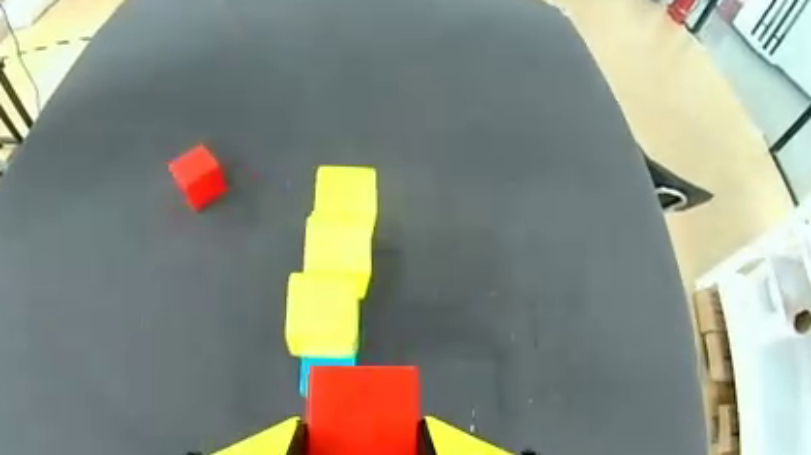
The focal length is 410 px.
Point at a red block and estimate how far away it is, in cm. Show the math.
Location: (360, 405)
Edges: (306, 422), (419, 422)
Apparent size = 419 - 306 = 113 px
True size ≈ 3.1 cm
Distance = focal length × true size / apparent size = 410 × 3.1 / 113 = 11.2 cm
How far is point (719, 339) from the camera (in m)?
1.12
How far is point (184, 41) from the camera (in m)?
0.37
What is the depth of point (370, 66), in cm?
37.0
